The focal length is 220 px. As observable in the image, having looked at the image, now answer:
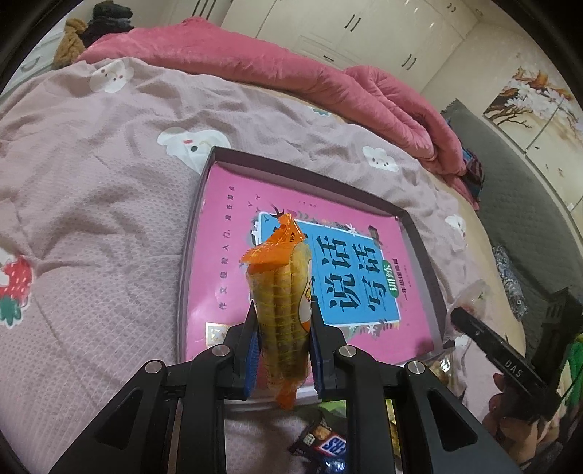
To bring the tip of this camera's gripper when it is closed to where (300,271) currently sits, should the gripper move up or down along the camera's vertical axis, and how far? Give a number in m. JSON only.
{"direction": "up", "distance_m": 0.026}

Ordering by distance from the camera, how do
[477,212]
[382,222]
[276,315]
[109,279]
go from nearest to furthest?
[276,315]
[109,279]
[382,222]
[477,212]

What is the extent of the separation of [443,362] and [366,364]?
0.258 meters

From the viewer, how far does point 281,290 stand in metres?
0.089

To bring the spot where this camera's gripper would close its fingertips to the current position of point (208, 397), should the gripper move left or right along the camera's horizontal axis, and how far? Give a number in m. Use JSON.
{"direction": "left", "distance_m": 0.024}

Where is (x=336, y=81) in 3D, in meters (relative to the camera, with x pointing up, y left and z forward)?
(0.490, -0.145, 0.511)

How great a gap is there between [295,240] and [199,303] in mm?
90

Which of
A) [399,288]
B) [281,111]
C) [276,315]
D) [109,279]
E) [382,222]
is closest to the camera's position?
[276,315]

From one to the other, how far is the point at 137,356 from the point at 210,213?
0.134 metres

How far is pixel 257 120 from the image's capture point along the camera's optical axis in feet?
1.002

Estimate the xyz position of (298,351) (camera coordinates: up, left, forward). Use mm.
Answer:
(-49, -6, 101)

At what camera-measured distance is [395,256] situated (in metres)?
0.287

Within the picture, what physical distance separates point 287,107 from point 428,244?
0.348m

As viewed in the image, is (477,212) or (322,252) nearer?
(322,252)

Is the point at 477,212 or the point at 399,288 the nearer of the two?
the point at 399,288

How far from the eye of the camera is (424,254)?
286mm

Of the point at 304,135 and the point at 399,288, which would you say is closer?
the point at 399,288

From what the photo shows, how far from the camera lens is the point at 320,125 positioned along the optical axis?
0.386m

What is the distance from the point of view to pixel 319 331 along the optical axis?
0.309 feet

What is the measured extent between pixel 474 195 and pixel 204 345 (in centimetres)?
168.8

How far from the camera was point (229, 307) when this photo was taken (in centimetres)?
15.9

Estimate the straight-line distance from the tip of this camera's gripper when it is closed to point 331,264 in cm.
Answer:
10.8

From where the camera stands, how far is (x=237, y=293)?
0.553 ft

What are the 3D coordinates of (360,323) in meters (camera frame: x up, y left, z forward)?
(-0.072, -0.072, 0.203)

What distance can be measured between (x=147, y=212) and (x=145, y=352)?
11.0cm

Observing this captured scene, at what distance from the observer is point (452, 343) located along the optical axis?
0.692 feet

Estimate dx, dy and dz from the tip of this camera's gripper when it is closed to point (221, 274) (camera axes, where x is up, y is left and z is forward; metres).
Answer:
(0.016, 0.051, 0.040)
